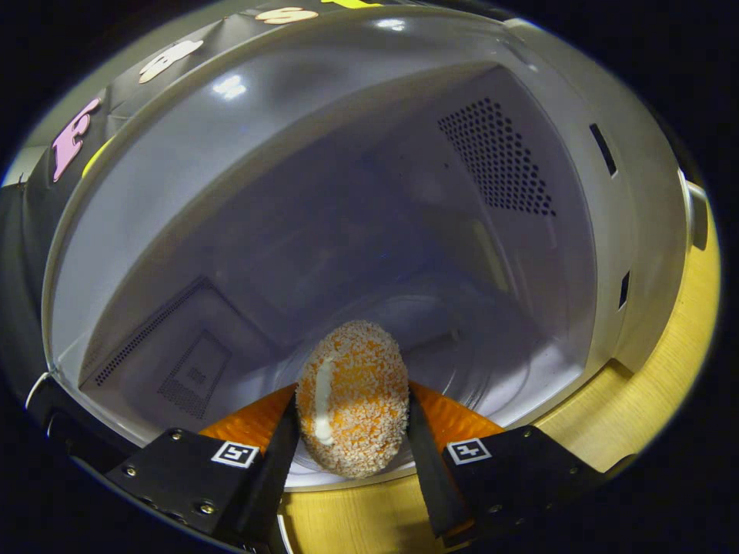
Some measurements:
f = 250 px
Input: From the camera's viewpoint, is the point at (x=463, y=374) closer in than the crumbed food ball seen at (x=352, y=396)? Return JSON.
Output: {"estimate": false}
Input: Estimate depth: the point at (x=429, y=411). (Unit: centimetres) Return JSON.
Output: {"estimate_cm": 9.9}
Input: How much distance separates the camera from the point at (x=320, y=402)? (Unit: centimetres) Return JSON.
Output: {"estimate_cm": 9.6}
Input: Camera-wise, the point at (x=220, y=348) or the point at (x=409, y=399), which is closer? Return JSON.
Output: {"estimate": "point at (x=409, y=399)"}
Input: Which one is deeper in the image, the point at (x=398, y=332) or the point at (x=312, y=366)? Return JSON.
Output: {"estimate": "point at (x=398, y=332)"}
